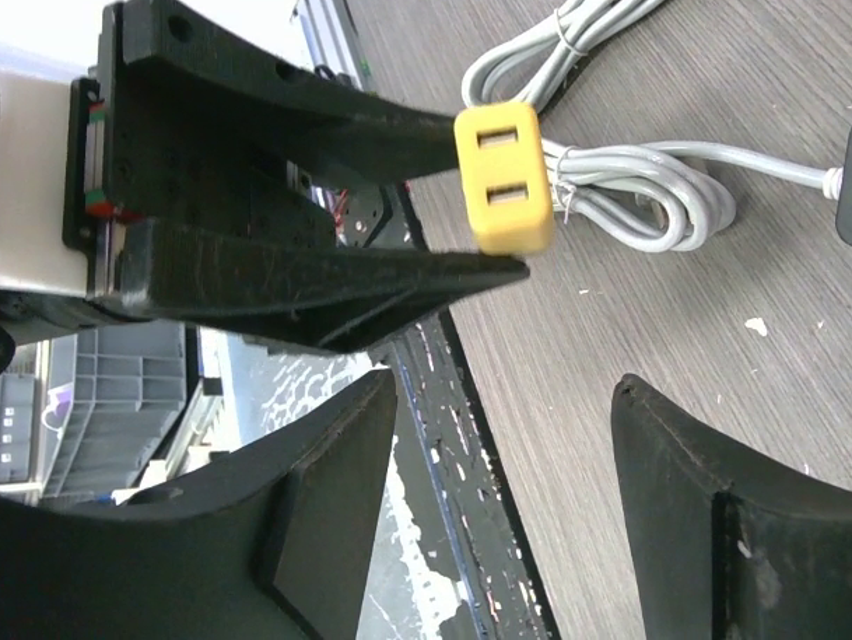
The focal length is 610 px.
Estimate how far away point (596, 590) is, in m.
0.323
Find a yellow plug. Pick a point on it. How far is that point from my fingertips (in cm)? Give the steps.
Where the fingertips would meet: pixel (499, 385), depth ≈ 14.9 cm
Yellow plug: pixel (495, 129), depth ≈ 18.2 cm
Forward = object depth − fingertip depth = 18.2 − 14.9 = 3.3 cm
Right of the fingertips ≈ -0.2 cm
Down from the fingertips ≈ -7.3 cm
Total distance = √(forward² + right² + down²) = √(3.3² + (-0.2)² + (-7.3)²) = 8.0 cm
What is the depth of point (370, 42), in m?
0.588
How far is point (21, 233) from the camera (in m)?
0.147
